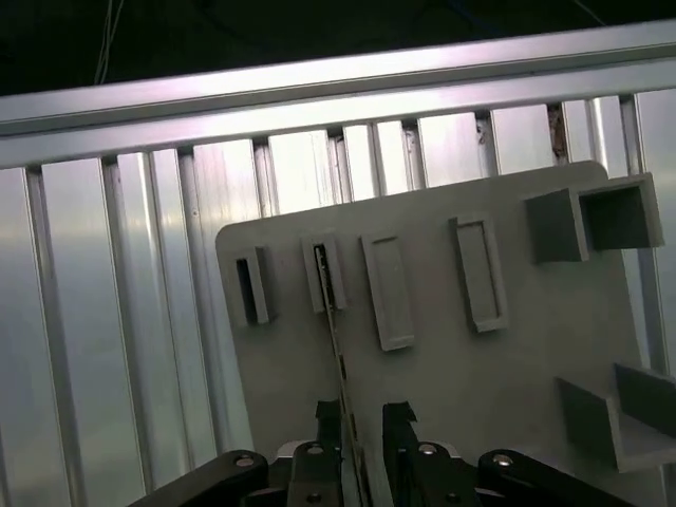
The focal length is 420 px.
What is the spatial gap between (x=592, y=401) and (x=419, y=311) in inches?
3.44

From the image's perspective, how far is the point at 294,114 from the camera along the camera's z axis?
0.220m

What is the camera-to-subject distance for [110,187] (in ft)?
0.726

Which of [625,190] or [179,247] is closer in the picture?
[625,190]

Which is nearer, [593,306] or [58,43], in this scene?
[593,306]

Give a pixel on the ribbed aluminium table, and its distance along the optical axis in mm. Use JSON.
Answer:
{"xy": [117, 316], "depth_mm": 219}

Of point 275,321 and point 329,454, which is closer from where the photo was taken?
point 329,454

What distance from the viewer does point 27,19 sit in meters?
1.026

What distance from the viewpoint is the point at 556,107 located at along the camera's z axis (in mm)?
226

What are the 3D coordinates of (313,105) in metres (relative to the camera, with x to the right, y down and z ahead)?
(-0.013, -0.081, 0.221)

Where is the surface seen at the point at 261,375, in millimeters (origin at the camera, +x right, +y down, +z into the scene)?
(-39, 59, 212)

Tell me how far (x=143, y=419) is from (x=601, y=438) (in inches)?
8.87

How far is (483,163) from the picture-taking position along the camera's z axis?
224 millimetres

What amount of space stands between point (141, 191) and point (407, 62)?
156mm

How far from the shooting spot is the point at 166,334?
0.221 metres

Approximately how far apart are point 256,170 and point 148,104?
6.5cm

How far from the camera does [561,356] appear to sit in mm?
215

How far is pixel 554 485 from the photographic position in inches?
3.72
